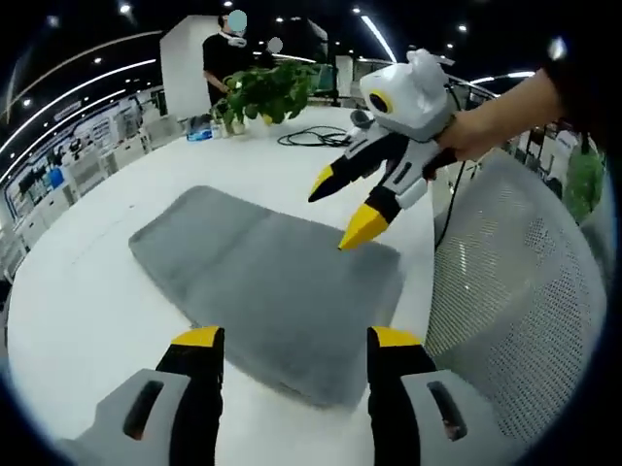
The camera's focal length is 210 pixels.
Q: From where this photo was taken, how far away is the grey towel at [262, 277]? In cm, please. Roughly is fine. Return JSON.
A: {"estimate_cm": 22}
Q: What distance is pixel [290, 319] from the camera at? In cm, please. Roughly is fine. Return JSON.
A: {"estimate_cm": 18}
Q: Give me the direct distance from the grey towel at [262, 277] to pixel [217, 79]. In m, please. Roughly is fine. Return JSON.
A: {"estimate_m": 1.50}
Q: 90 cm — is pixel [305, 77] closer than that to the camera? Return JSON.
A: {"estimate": true}
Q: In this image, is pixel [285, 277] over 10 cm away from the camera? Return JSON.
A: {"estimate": true}
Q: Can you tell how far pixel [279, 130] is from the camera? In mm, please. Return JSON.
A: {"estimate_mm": 756}
